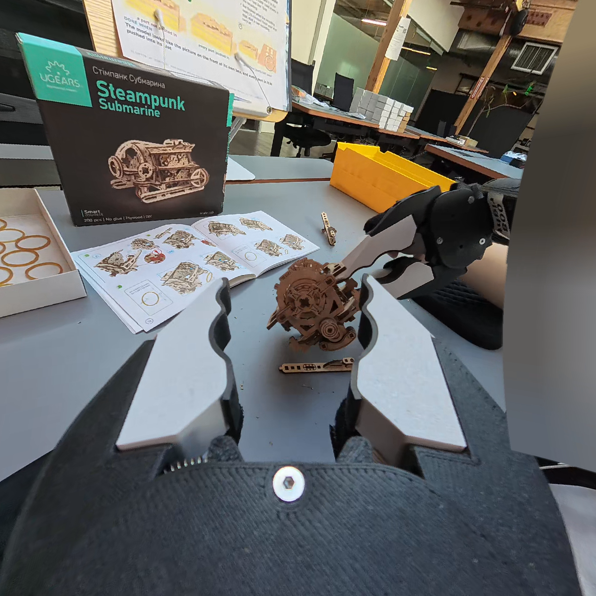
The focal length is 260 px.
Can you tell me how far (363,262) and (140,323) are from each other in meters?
0.21

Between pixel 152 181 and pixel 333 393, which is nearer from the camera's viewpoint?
pixel 333 393

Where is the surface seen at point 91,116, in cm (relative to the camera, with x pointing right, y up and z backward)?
(-20.9, 18.4, -26.8)

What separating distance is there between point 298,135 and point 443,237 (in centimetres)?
297.4

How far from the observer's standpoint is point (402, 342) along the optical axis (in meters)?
0.09

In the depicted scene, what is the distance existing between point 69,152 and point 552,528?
16.25 inches

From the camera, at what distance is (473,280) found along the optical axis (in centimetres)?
39.2

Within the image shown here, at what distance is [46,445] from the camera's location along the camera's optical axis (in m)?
0.16

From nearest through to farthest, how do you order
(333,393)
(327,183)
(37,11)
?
(333,393) → (327,183) → (37,11)

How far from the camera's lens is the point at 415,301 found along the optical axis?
0.40 metres

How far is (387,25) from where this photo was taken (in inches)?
146.79

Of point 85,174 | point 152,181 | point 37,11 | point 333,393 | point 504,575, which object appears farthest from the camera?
point 37,11

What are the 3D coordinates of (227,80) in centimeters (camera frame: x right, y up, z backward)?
(-12.0, 37.4, -45.4)

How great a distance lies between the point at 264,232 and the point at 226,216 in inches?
2.64

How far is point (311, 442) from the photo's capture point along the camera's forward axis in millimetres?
208

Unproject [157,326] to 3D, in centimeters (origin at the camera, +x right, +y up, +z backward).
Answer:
(-13.4, -2.7, -25.0)

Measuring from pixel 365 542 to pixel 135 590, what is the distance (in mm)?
35

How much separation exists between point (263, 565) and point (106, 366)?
225 millimetres

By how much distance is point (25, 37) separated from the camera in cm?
22.2

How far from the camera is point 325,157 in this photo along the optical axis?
3934mm

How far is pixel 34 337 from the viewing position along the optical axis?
21.1 cm

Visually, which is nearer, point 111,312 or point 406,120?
point 111,312
